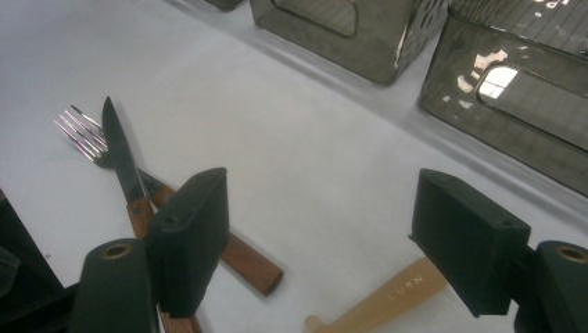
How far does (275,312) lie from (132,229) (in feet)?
0.34

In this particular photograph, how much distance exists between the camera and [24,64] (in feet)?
0.94

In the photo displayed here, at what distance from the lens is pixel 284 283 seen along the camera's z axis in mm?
169

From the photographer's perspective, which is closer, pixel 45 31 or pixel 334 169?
pixel 334 169

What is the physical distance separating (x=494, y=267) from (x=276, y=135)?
0.17 metres

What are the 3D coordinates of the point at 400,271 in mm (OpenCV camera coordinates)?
(60, 59, 168)

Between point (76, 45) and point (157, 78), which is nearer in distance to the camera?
point (157, 78)

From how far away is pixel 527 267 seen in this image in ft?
0.21

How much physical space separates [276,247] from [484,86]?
0.511 ft

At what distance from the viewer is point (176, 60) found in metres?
0.27

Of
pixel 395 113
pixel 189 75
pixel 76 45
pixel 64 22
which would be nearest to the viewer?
pixel 395 113

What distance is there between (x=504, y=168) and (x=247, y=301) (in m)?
0.18

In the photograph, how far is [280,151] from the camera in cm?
21.5

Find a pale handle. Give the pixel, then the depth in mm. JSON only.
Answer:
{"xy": [394, 294], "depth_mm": 151}

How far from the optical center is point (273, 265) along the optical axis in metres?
0.17

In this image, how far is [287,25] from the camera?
25.9 centimetres

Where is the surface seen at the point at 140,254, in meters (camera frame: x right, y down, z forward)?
(-0.032, 0.018, 0.063)

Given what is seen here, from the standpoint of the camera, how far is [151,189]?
199 millimetres
